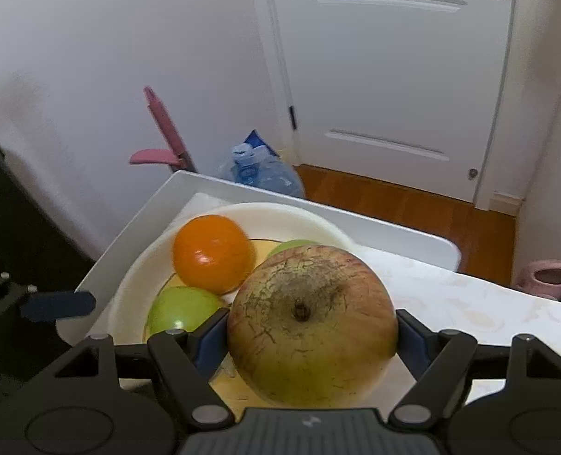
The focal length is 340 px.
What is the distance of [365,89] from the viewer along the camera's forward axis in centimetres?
109.7

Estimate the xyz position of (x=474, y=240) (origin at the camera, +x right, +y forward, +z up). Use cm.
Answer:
(70.5, 111.9, -4.5)

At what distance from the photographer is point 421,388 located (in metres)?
0.06

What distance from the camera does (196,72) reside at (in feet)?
3.00

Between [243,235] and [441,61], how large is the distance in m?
0.95

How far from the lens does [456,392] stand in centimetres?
6.1

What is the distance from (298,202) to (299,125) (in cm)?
116.5

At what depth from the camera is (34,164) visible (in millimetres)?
571

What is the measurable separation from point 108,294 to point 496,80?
1.09 m

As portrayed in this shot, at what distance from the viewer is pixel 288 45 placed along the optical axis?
1101 millimetres

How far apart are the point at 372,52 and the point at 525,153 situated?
0.62 meters

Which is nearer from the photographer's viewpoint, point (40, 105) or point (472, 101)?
point (40, 105)

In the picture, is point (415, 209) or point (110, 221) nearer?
point (110, 221)

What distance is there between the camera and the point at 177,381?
6.8cm

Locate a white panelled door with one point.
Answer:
(398, 74)

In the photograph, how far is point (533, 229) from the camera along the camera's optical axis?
2.883 ft

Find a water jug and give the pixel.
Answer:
(259, 171)

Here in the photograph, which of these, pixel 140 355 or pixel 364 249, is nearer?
pixel 140 355

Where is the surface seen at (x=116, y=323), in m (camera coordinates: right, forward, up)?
(-0.128, 0.237, -0.073)
